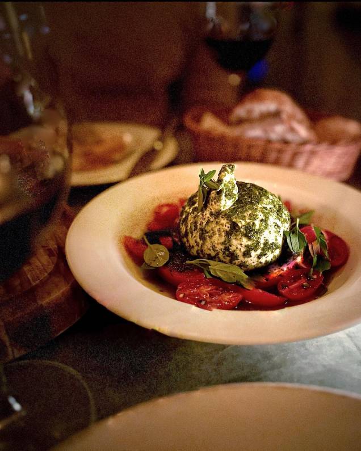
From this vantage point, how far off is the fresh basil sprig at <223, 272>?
That's 597 mm.
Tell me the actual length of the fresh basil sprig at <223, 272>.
That's around 66 mm.
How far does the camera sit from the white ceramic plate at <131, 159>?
I'd say 801 mm.
